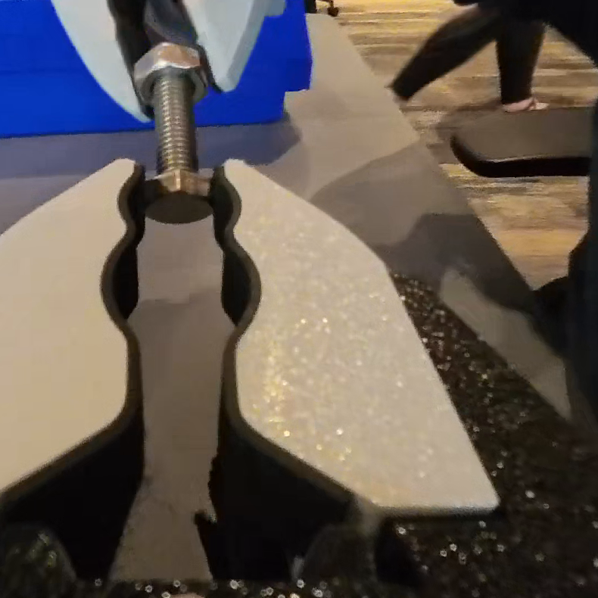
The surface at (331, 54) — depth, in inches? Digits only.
24.6
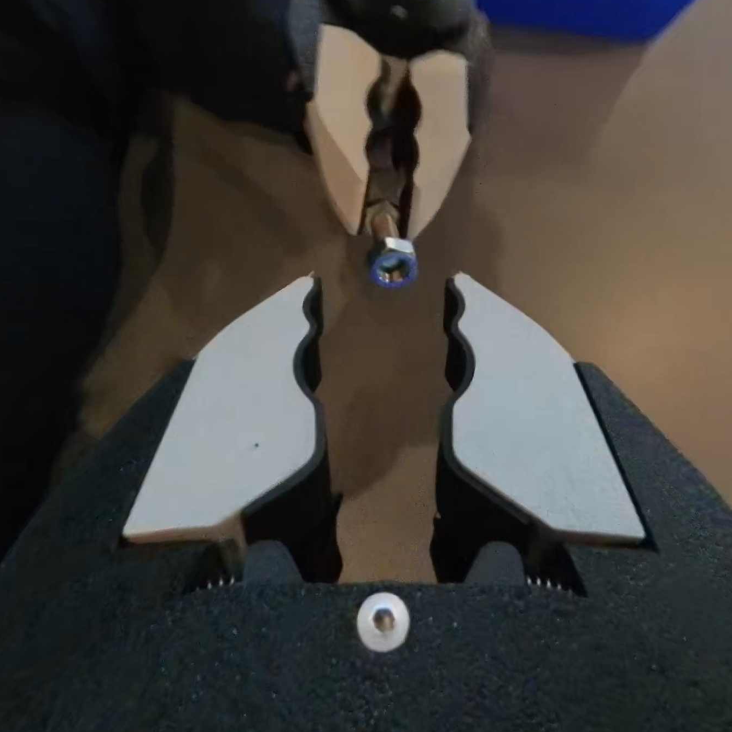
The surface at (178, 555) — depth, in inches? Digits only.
2.5
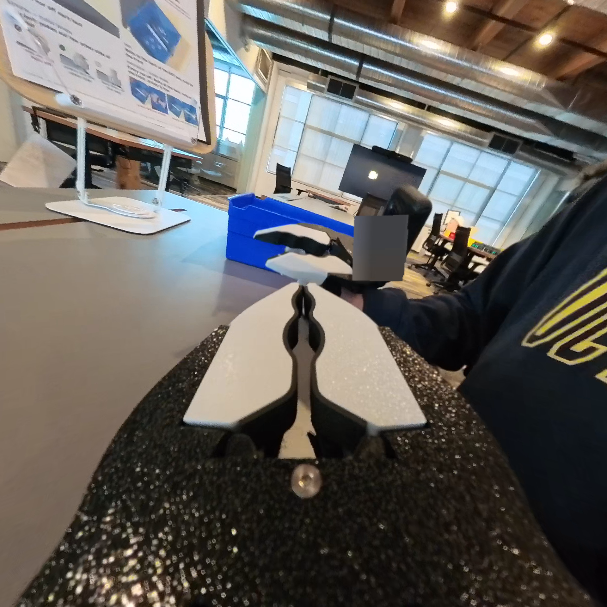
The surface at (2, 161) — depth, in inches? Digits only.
116.3
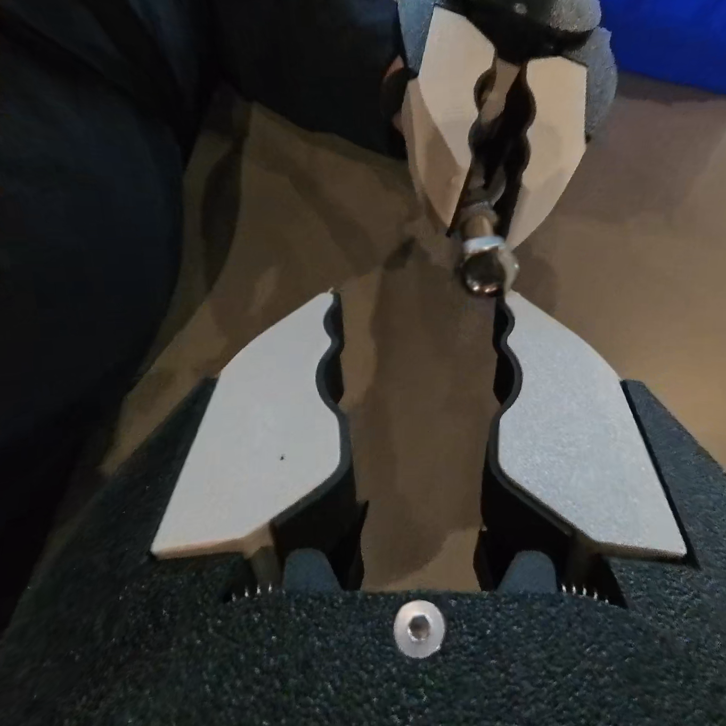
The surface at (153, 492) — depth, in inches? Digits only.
2.9
